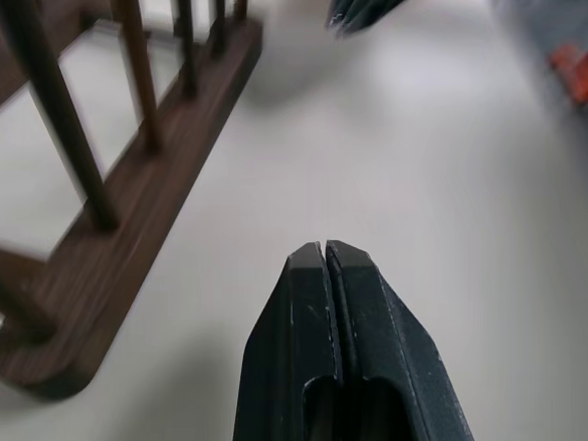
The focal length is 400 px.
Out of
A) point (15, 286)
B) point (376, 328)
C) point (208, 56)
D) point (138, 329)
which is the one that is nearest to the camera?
point (376, 328)

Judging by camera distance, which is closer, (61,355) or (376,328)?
(376,328)

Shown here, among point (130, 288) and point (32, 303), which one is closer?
point (32, 303)

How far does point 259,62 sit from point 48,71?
0.154 meters

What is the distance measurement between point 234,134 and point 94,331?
0.109 m

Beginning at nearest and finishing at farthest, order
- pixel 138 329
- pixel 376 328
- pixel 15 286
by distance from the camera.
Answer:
pixel 376 328 < pixel 15 286 < pixel 138 329

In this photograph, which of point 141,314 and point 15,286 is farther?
point 141,314

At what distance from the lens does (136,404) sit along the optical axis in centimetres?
11.2

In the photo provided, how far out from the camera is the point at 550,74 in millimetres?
254

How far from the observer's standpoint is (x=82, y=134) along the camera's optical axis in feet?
0.337

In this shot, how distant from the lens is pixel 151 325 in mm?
127

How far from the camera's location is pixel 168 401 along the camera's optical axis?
0.373 ft

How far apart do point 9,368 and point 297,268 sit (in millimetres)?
86

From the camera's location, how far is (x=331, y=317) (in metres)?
0.068

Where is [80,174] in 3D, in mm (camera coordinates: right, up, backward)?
(-60, 13, -109)

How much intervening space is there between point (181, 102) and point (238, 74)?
40 millimetres

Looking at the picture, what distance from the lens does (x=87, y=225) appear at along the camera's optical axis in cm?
13.0

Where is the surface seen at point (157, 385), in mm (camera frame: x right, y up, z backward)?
(-41, -49, -116)

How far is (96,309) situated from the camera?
0.376ft

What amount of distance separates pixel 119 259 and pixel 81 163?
1.35 inches

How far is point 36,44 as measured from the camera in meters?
0.080

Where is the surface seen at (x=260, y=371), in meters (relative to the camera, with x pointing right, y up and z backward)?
(-0.005, -0.024, -0.061)

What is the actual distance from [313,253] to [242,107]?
13.5cm
